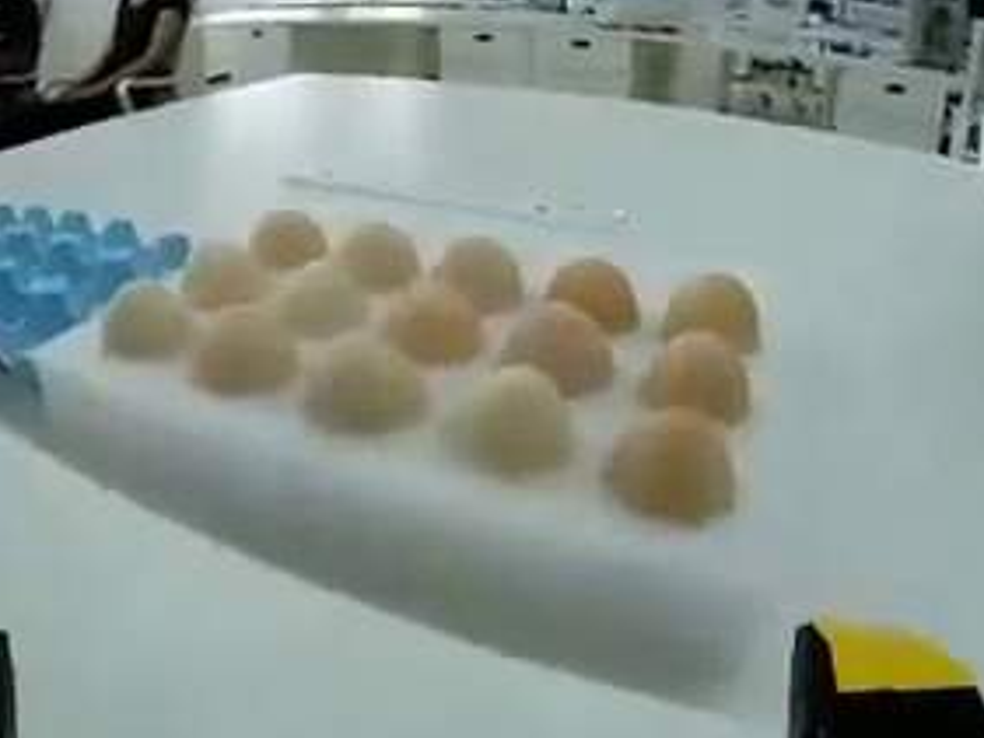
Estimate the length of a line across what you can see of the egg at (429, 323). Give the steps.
Physical span ≈ 3.9 cm
Edges: (383, 323), (481, 323)
Span in pixels = 481 - 383 = 98 px
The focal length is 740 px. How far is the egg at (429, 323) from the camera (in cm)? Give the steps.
Depth = focal length · physical span / span in pixels = 740 · 3.9 / 98 = 29.4 cm
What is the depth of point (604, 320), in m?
0.303
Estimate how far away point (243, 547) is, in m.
0.233
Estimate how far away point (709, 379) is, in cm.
23.9
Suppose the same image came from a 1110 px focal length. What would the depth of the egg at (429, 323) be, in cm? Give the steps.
Depth = focal length · physical span / span in pixels = 1110 · 3.9 / 98 = 44.2 cm
